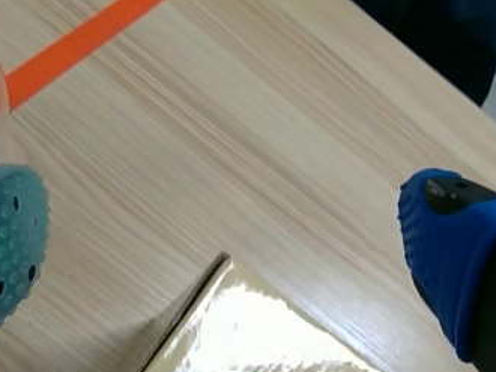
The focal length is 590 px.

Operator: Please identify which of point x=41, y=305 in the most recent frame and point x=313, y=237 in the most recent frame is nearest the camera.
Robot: Point x=41, y=305 in the most recent frame.
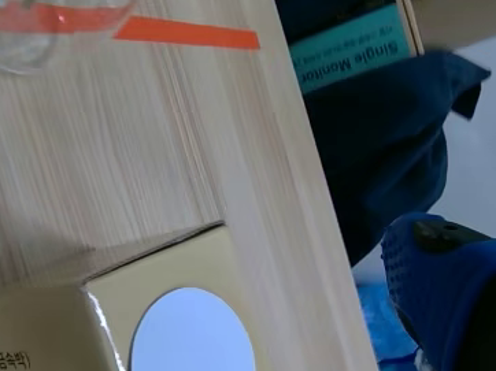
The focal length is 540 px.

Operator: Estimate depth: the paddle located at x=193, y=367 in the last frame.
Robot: Approx. 0.226 meters.
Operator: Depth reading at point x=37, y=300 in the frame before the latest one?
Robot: Approx. 0.306 meters.
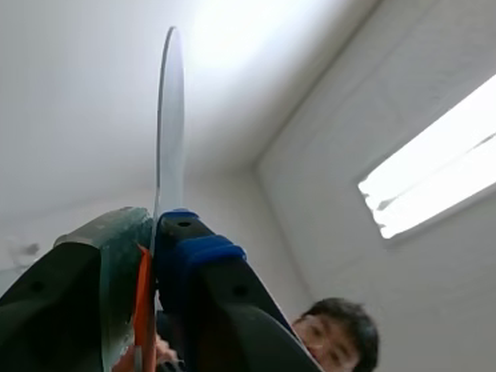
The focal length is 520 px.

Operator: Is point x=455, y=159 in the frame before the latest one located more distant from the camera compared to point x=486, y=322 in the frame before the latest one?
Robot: Yes.
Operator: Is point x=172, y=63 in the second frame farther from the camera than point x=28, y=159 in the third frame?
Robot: No.
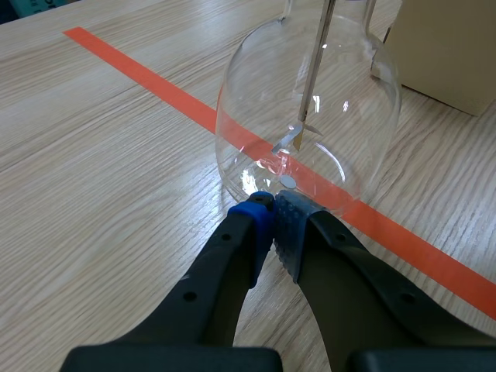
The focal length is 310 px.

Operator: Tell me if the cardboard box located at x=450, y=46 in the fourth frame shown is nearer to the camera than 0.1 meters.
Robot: No.
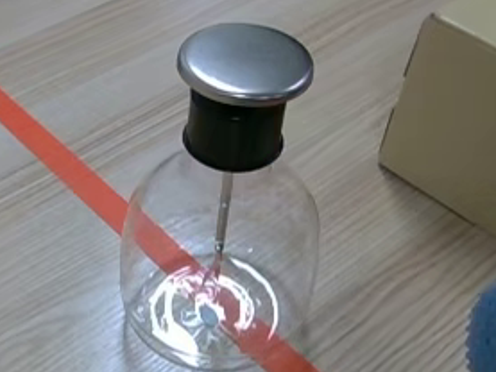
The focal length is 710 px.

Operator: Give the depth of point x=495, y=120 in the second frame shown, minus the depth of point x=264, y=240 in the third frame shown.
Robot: -1.293 meters.
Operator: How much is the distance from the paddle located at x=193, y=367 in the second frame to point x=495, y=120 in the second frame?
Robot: Approx. 1.297 meters.
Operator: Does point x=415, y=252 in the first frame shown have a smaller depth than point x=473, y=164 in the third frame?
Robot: Yes.
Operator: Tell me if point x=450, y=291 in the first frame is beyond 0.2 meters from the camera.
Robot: No.
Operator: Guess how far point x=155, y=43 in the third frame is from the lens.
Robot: Approx. 1.586 meters.
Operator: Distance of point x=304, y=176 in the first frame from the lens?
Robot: Approx. 0.410 meters.
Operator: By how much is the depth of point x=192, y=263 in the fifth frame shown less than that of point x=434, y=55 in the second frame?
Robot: 0.330 meters.
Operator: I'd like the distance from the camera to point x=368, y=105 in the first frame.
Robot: Approx. 0.468 meters.
